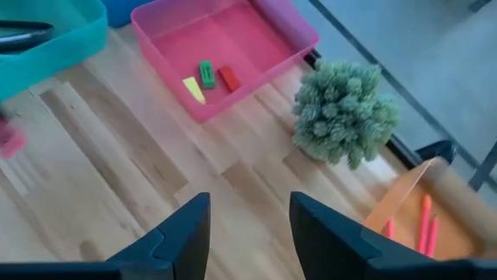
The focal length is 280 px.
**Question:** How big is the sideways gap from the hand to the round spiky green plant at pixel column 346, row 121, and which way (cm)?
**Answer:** right by 14.3 centimeters

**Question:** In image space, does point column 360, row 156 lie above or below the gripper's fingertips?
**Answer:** above

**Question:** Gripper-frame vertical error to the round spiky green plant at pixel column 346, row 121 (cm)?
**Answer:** down by 3.0 centimeters

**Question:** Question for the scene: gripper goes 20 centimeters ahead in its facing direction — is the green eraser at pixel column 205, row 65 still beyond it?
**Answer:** yes

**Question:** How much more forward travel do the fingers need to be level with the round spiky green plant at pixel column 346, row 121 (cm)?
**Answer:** 25.7 centimeters

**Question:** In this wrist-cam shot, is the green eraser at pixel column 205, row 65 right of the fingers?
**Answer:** no

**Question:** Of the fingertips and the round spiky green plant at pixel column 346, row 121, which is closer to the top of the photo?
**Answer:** the round spiky green plant at pixel column 346, row 121

